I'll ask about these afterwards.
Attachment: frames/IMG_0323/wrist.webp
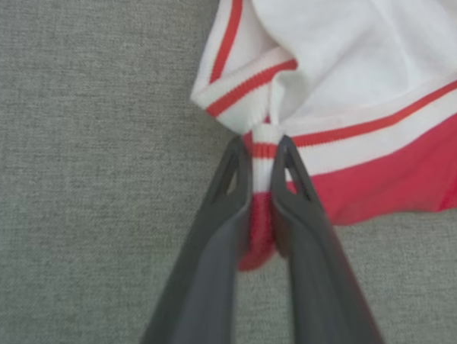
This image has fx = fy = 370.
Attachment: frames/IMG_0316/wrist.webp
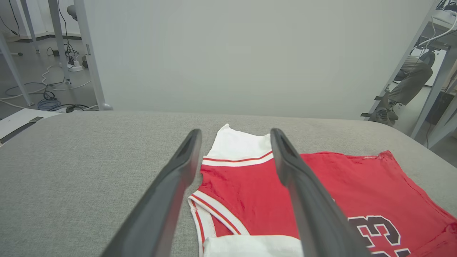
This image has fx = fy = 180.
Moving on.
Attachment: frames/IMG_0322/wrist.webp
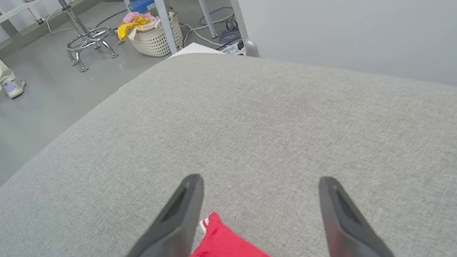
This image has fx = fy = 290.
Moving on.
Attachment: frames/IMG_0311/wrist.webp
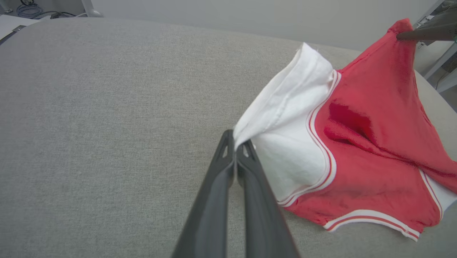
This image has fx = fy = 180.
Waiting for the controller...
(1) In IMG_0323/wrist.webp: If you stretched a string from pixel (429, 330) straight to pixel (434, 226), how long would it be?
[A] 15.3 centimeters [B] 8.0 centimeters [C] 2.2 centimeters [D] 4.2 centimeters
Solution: D
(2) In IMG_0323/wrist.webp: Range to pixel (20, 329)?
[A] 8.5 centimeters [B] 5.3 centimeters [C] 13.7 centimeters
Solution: C
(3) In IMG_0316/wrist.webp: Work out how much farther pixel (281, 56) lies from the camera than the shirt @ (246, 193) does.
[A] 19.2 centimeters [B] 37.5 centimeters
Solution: B
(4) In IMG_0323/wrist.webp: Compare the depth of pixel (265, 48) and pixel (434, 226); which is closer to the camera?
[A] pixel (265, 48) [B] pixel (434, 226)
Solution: A
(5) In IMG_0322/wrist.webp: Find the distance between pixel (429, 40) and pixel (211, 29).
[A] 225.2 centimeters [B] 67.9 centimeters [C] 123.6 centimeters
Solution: C
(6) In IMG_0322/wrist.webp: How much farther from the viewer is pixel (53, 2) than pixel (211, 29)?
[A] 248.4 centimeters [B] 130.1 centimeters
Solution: B
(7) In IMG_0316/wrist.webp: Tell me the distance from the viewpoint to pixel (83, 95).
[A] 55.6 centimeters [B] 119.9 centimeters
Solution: B
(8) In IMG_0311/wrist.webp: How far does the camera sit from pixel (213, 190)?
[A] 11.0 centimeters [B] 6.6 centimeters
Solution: B
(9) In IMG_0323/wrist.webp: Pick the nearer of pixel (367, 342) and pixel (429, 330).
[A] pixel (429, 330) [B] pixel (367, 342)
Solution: B
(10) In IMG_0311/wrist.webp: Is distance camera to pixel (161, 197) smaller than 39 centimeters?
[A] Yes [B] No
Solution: A
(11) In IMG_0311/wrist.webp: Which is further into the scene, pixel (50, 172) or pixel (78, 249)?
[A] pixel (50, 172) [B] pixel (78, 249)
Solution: A
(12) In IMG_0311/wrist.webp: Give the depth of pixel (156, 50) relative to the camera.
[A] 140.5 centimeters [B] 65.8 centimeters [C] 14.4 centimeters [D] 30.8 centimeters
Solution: D
